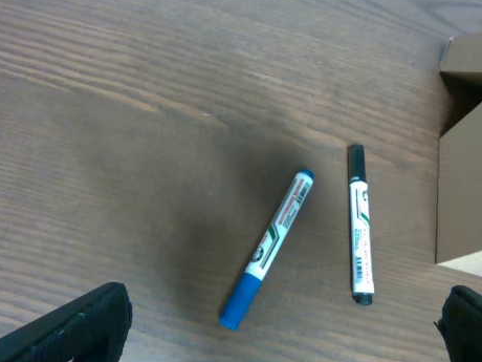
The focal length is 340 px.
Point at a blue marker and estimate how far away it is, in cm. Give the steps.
Position in the image: (247, 286)
Endpoints: (226, 327), (309, 170)
Span in pixels = √((309 − 226)² + (327 − 170)²) = 178 px
Real span ≈ 13.8 cm
Depth = focal length × real span ÷ span in pixels = 340 × 13.8 ÷ 178 = 26.4 cm
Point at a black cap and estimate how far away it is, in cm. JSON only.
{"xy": [355, 150], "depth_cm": 31.5}
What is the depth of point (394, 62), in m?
0.387
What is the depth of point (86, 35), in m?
0.323
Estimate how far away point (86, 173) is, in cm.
27.1
